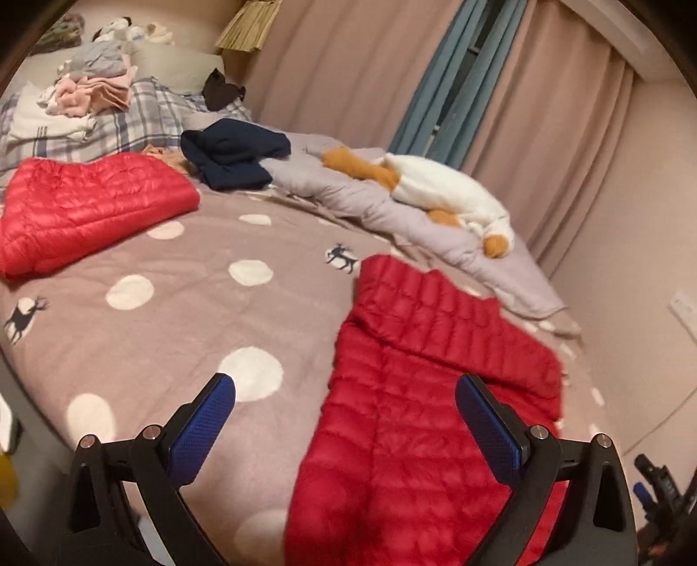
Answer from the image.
**Question:** Quick check: how far is the dotted blanket at <174, 322> from the spot at <422, 110>?
**Answer:** Around 141.2 centimeters.

**Question:** From the camera's viewpoint, is the dotted blanket at <174, 322> closer in than the spot at <524, 350>?
**Answer:** Yep.

**Question:** Could you estimate how far the spot at <422, 110> is from the camera?
**Answer:** Around 108.5 centimeters.

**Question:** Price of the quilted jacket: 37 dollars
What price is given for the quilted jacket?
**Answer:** 37 dollars

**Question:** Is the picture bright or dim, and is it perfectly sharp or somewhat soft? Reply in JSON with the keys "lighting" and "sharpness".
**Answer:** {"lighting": "dim", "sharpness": "somewhat soft"}

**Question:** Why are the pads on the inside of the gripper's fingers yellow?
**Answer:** The pads on the gripper's fingers are blue, not yellow.

**Question:** Is the spot at <181, 445> less than 3 centimeters away from where the picture was taken?
**Answer:** Nope.

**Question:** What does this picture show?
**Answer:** A two-fingered gripper is held over a bed with folded red quilted items, other clothes and a white and orange plush toy on it, with curtains behind.

